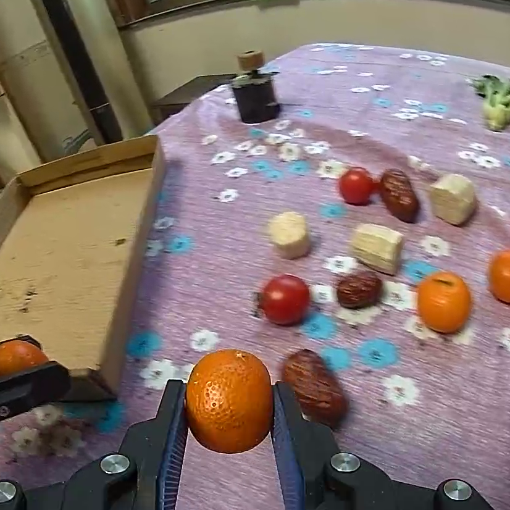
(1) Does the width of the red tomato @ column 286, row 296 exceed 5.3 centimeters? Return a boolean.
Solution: False
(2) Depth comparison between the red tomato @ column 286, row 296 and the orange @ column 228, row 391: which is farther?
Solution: The red tomato
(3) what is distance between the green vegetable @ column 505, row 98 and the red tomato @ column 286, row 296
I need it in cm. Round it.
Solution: Around 41 centimeters
